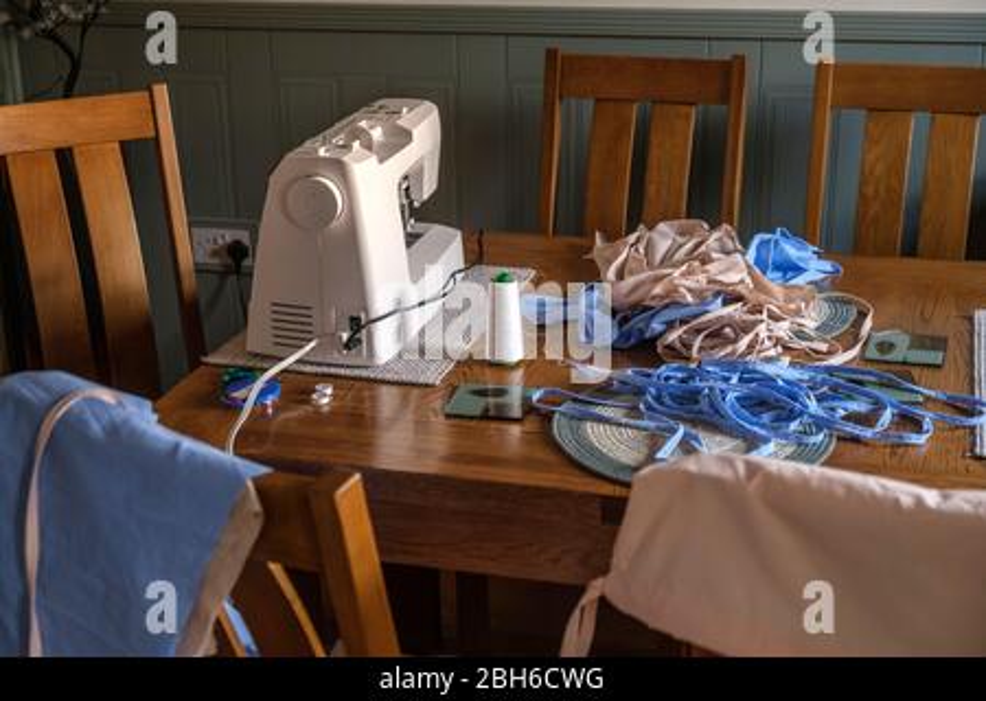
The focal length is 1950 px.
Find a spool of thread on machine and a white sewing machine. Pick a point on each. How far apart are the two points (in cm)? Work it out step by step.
Spool of thread on machine: at (505, 320), depth ≈ 231.6 cm
White sewing machine: at (351, 239), depth ≈ 229.2 cm
Gap in the image plane ≈ 20.4 cm
Depth gap = 231.6 - 229.2 = 2.4 cm
Distance = √(gap in the image plane² + depth gap²) = √(20.4² + 2.4²) = 20.5 cm
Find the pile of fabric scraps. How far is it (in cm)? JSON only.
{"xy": [702, 294], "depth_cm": 239.2}
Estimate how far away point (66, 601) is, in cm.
176.7
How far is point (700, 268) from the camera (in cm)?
243.3
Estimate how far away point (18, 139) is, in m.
2.583
